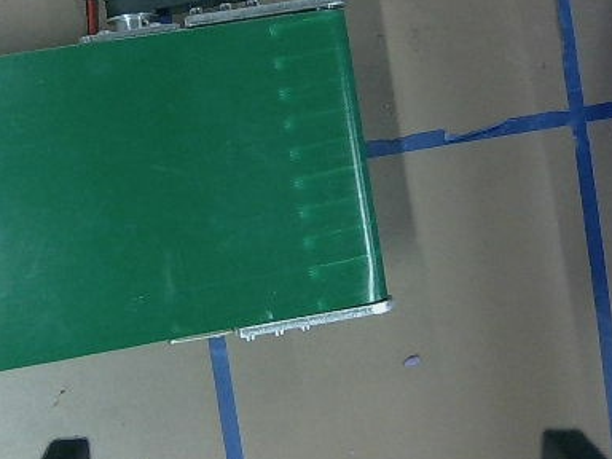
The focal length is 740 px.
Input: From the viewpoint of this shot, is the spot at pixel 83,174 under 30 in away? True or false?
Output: True.
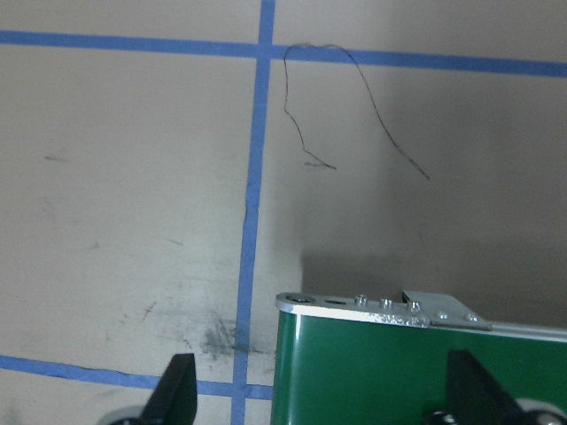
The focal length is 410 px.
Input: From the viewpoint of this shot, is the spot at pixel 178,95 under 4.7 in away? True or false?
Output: False.
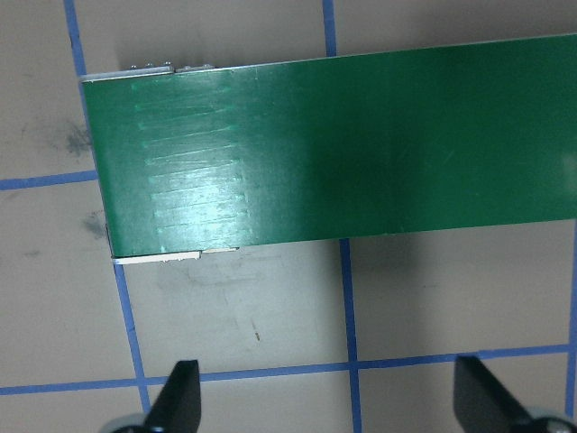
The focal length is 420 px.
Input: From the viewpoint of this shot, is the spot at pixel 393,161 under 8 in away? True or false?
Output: False.
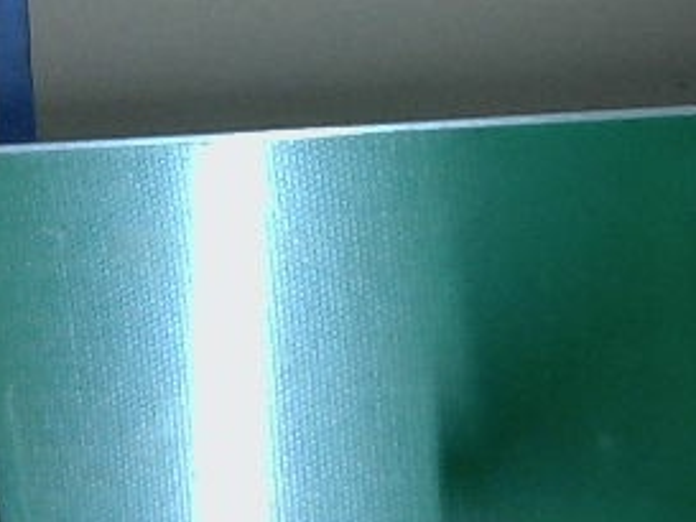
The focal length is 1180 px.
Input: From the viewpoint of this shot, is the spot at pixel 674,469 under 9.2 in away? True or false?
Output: True.
